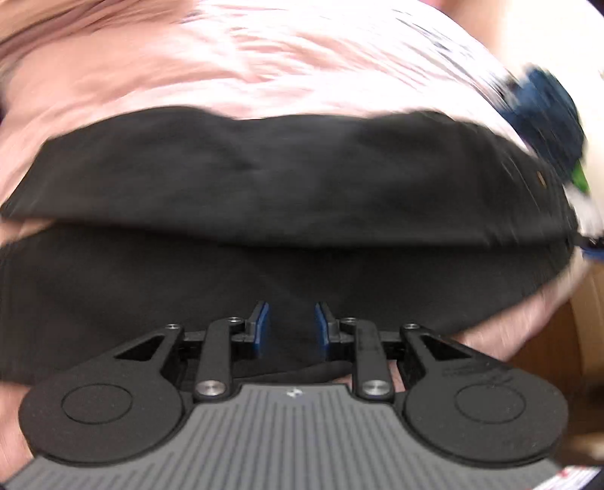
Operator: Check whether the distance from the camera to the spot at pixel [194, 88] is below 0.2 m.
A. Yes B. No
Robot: B
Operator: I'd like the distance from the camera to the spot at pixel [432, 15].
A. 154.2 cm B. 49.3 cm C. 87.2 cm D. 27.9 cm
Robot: C
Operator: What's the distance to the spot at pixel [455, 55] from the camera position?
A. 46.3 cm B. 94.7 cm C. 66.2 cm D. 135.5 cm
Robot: C
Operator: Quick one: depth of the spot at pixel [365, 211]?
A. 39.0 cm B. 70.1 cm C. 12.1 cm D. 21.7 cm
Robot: D
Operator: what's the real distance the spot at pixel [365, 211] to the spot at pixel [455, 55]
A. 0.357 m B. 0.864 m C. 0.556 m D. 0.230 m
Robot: B
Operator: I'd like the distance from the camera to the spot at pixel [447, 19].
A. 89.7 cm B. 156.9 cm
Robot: A
